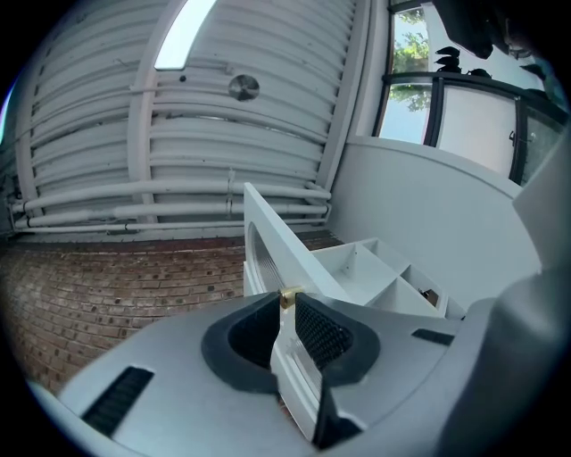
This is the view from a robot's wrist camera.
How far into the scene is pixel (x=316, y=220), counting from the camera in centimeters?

147.3 cm

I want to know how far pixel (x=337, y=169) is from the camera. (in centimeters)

150.3 cm

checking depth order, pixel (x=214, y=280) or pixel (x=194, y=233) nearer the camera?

pixel (x=214, y=280)

